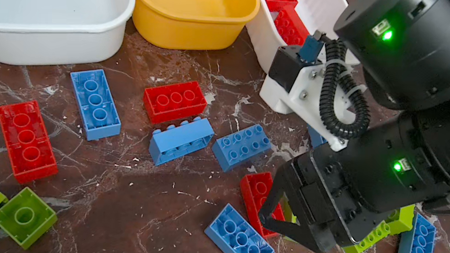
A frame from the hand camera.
Would the right arm have the shorter reach to the red lego at <31, 153>, if arms stood at the photo's left and right edges? no
In the camera image, which one lacks the other on its right side: the blue brick at <231, 233> or the red lego at <31, 153>? the blue brick
Reading the photo row by row from the bottom, which of the red lego at <31, 153> or the blue brick at <231, 233> would you reach first? the blue brick
If the photo is revealed on screen with a downward wipe, which of the red lego at <31, 153> or the blue brick at <231, 233> shows up first? the red lego
